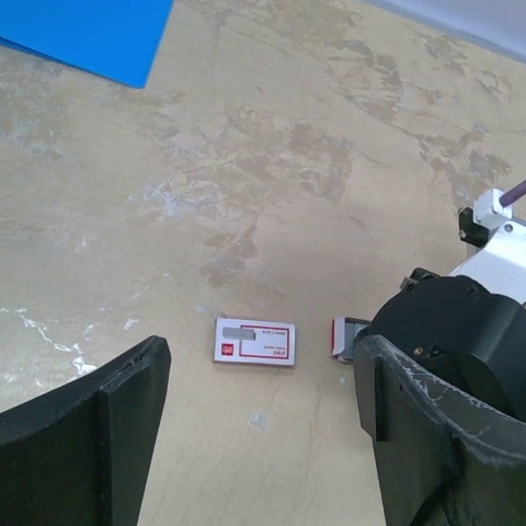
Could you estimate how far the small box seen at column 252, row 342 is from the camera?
Maybe 39.9 cm.

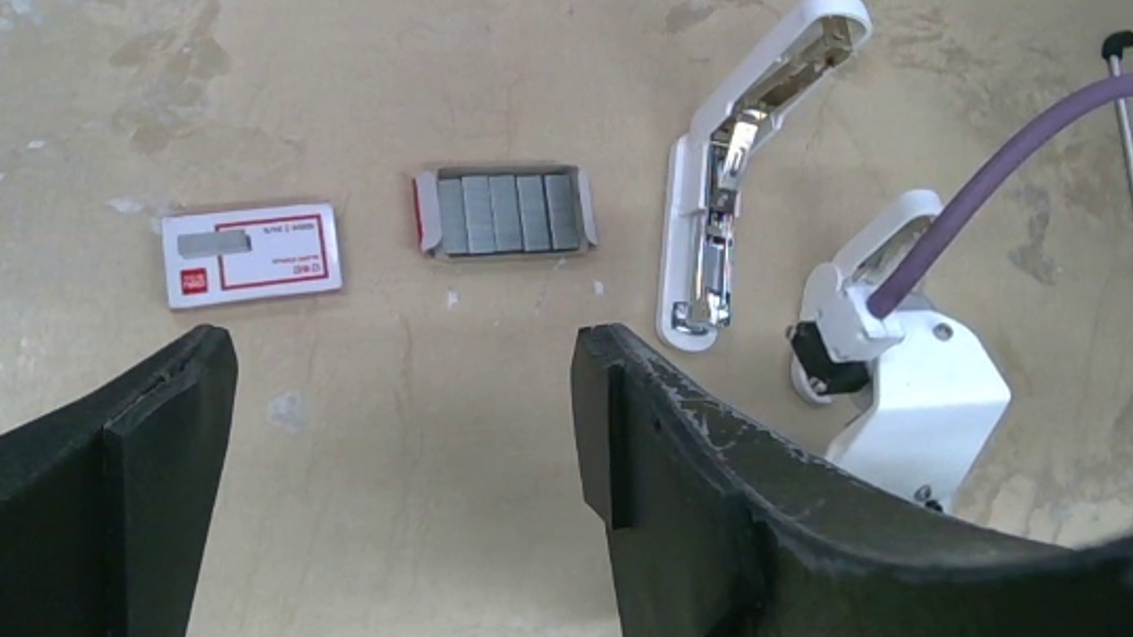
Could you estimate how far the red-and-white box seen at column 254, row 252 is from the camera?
Maybe 36.4 cm.

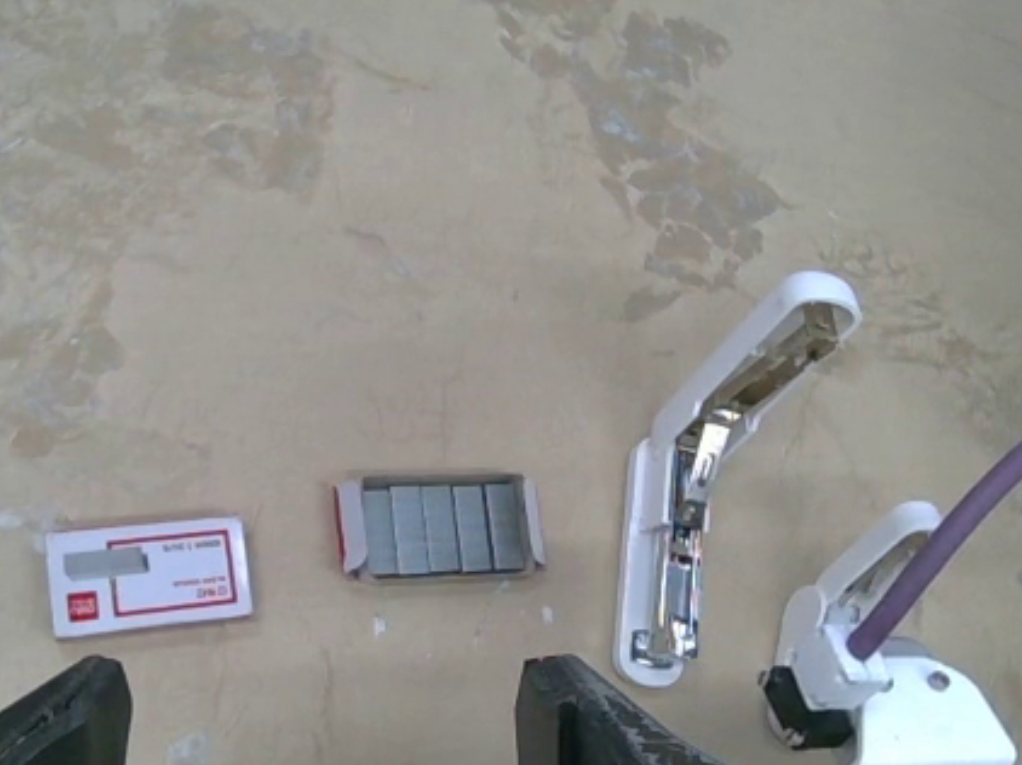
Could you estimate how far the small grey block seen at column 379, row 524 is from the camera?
Maybe 40.2 cm.

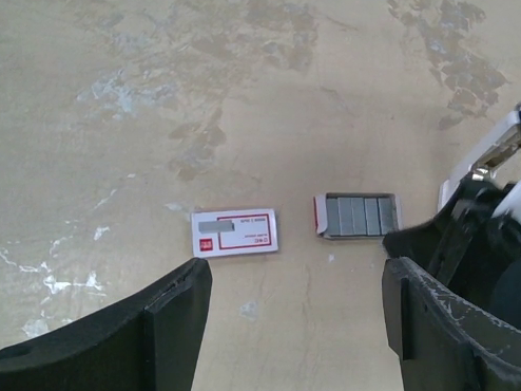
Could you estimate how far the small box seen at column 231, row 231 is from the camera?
Maybe 37.1 cm.

